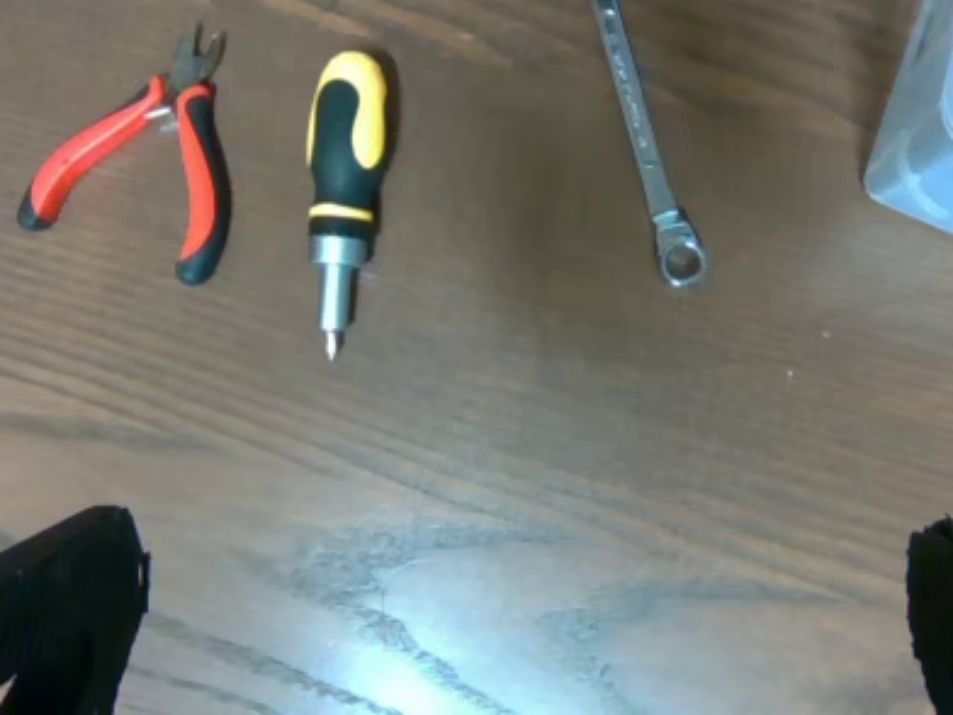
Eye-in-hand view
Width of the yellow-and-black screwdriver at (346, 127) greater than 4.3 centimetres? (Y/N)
N
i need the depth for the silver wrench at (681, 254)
About 32 centimetres
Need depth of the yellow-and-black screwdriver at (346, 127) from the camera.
About 30 centimetres
